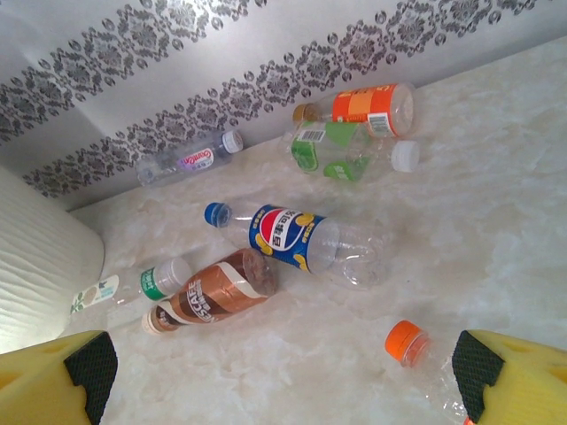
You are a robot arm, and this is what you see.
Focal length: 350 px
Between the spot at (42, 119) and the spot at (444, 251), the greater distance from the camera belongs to the spot at (42, 119).
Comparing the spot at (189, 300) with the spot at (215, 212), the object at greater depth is the spot at (215, 212).
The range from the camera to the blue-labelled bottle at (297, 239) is 0.331 m.
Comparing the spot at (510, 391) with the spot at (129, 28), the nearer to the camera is the spot at (510, 391).
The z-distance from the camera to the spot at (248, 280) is 0.332 m.
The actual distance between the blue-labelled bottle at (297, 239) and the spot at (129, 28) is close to 0.334 m.
